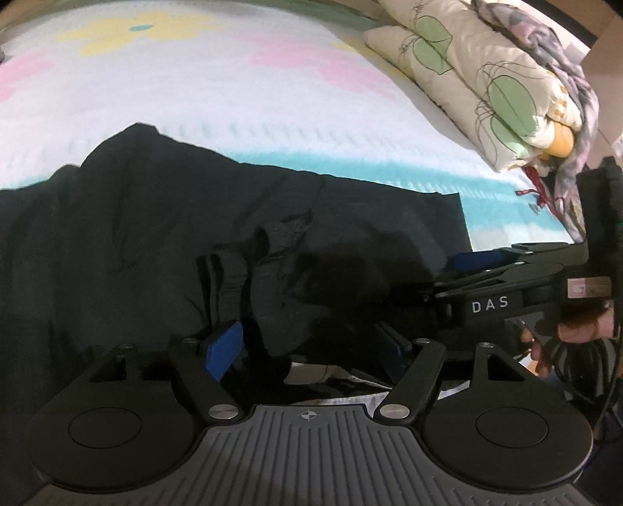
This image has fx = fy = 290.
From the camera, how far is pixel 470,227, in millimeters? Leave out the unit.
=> 330
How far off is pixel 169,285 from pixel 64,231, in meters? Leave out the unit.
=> 0.089
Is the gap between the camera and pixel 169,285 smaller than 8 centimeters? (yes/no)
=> no
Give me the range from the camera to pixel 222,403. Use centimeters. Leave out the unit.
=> 6.5
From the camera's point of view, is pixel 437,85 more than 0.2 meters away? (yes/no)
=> yes
